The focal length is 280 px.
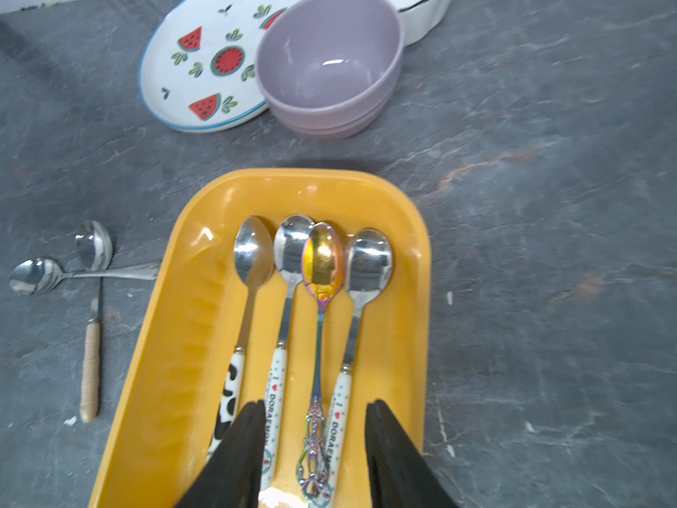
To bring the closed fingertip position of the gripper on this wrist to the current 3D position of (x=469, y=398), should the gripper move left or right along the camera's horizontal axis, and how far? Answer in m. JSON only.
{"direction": "right", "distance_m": 0.091}

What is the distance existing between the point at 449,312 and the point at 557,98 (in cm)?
18.9

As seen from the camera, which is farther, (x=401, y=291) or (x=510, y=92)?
(x=510, y=92)

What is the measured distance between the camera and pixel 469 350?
0.658ft

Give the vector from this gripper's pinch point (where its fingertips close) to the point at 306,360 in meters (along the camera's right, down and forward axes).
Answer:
(-0.017, 0.023, 0.113)

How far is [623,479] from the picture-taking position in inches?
6.80

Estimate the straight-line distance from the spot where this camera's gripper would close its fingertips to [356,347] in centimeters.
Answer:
11.3

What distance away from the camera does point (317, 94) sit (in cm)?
25.9

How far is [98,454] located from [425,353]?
0.266 meters

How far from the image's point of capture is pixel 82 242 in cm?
25.5

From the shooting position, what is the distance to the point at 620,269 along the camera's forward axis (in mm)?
204

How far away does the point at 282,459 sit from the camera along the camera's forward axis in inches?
7.49

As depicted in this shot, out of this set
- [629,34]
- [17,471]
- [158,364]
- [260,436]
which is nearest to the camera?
[260,436]

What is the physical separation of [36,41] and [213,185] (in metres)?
0.511

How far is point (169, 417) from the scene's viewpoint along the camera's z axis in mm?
185

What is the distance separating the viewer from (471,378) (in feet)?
0.643

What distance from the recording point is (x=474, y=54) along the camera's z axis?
0.891 ft

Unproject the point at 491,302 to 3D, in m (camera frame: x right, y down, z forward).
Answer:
(0.105, 0.032, 0.208)

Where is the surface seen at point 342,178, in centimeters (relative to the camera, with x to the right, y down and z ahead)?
(0.1, -4.4, 17.8)

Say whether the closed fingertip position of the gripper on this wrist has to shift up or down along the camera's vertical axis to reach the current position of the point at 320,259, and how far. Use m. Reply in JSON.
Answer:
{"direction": "up", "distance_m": 0.046}

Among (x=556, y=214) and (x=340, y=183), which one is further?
(x=556, y=214)

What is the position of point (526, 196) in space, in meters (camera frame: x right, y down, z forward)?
(0.139, -0.040, 0.227)

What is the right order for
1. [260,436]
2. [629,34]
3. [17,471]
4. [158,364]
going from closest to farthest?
1. [260,436]
2. [158,364]
3. [17,471]
4. [629,34]

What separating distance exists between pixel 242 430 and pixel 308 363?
5.28 inches

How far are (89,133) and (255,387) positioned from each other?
0.353 meters

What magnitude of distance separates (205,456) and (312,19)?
1.086 feet

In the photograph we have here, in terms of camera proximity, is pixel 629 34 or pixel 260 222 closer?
pixel 260 222
